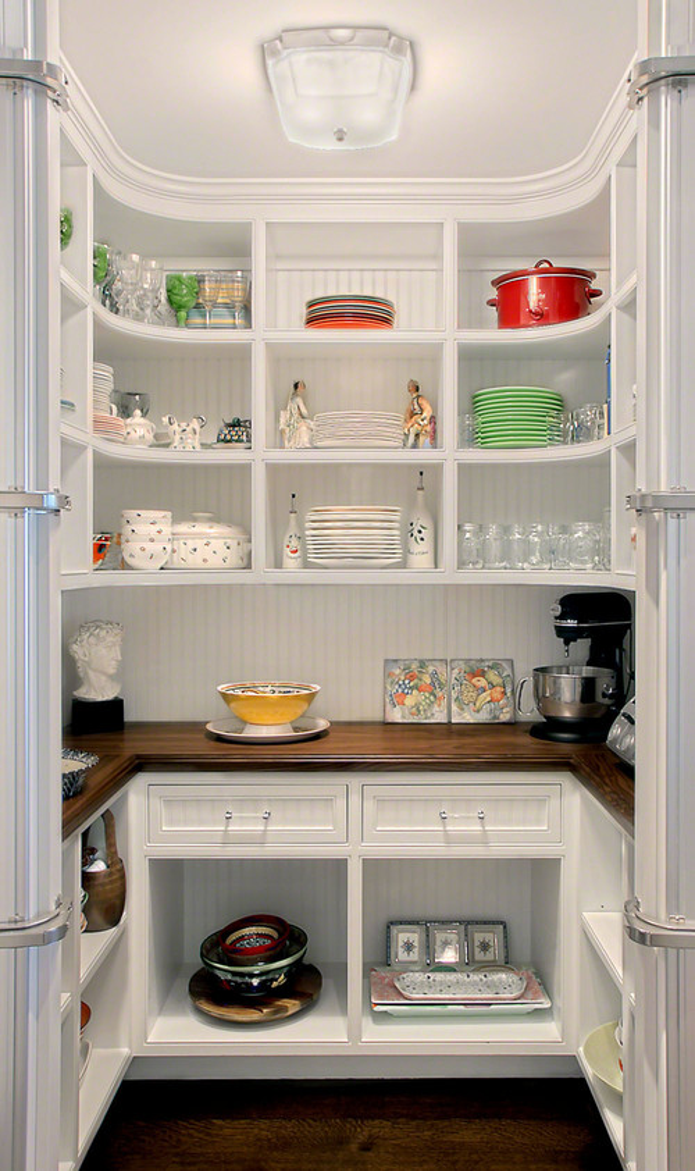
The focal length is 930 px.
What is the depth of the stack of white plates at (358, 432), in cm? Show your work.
Endpoints: (312, 429), (403, 429)
Real span ≈ 26.9 cm
Span in the image = 403 - 312 = 91 px
Distance from the camera = focal length * real span / span in the image = 930 * 26.9 / 91 = 274.9 cm
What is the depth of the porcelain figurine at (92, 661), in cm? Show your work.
Endpoints: (96, 620), (93, 701)
Real span ≈ 24.8 cm
Span in the image = sqrt((96 - 93)^2 + (701 - 620)^2) = 81 px
Distance from the camera = focal length * real span / span in the image = 930 * 24.8 / 81 = 284.7 cm
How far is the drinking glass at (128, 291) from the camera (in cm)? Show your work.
Endpoints: (128, 253), (128, 318)
Real span ≈ 18.7 cm
Span in the image = 318 - 253 = 65 px
Distance from the camera = focal length * real span / span in the image = 930 * 18.7 / 65 = 267.6 cm
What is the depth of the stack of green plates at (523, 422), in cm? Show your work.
Endpoints: (471, 414), (564, 414)
Real span ≈ 27.4 cm
Span in the image = 564 - 471 = 93 px
Distance from the camera = focal length * real span / span in the image = 930 * 27.4 / 93 = 274.0 cm
